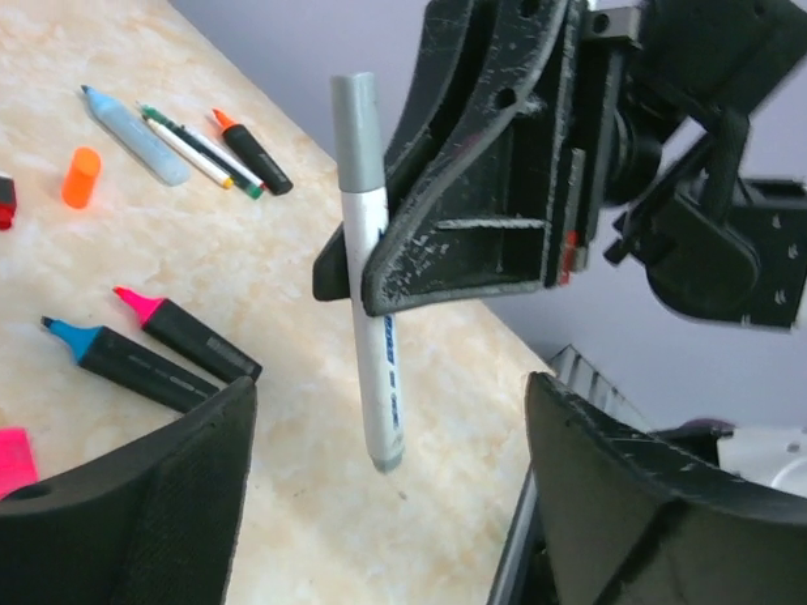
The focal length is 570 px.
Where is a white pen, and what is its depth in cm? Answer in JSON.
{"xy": [195, 157], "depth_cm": 45.9}
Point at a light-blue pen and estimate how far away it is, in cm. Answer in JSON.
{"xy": [114, 114], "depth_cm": 42.2}
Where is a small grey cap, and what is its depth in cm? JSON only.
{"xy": [359, 156], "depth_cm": 14.9}
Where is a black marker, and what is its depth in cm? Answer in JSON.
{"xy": [110, 356], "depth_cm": 29.8}
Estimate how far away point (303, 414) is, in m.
0.372
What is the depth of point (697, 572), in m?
0.064
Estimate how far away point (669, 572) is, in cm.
7.1
